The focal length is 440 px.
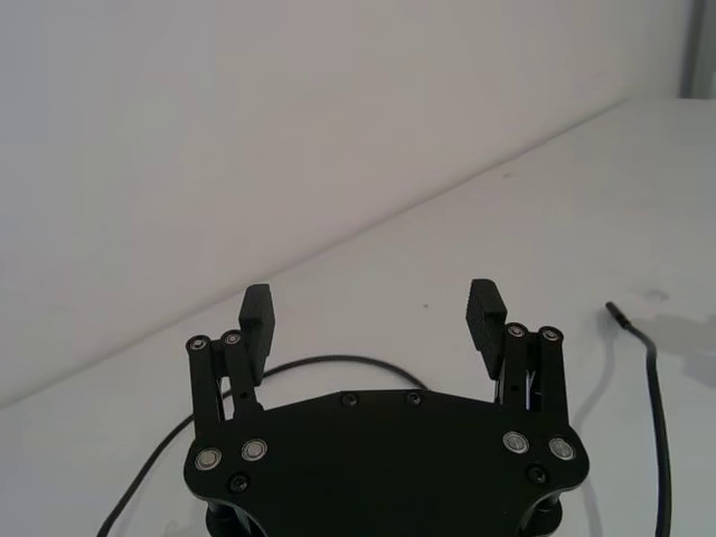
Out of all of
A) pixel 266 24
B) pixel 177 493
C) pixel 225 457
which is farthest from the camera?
pixel 266 24

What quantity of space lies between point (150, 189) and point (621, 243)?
457 millimetres

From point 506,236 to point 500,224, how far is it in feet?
0.092

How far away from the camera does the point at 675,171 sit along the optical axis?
0.520 metres

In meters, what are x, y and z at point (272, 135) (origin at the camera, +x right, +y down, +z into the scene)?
(-0.090, -0.129, 0.452)

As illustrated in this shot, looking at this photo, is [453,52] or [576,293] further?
[453,52]

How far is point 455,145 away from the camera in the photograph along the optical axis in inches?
23.93

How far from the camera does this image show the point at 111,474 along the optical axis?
32.3 centimetres

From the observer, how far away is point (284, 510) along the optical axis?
94 mm

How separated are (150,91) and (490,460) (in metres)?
0.397

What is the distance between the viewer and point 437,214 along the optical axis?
0.577m

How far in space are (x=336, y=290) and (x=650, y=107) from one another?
60.0 cm

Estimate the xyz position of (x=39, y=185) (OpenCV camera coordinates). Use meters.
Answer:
(-0.261, -0.062, 0.356)

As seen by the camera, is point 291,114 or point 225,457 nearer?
point 225,457

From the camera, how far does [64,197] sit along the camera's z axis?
14.49 inches

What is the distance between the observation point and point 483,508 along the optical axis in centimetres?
9.4

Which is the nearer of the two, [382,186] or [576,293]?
[576,293]

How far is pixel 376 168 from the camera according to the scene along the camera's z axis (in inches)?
21.36

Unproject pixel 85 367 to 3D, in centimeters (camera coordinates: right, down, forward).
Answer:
(-26.9, 10.4, 42.9)

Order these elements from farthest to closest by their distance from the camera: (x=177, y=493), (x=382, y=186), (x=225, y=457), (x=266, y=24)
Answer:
(x=382, y=186), (x=266, y=24), (x=177, y=493), (x=225, y=457)

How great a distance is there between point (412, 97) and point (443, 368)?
34.0 cm

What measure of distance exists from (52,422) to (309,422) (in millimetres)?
376

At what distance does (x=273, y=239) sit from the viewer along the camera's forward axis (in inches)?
19.39
